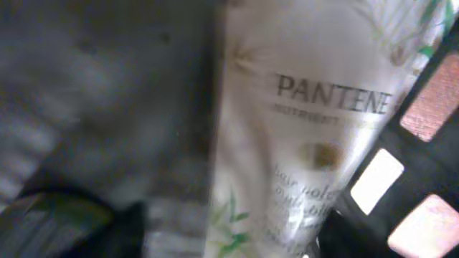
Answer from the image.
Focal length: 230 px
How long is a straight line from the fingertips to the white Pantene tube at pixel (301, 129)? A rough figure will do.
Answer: Approximately 45 millimetres
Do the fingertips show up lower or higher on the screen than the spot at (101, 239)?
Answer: Higher
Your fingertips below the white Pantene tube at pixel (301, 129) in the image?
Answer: Yes
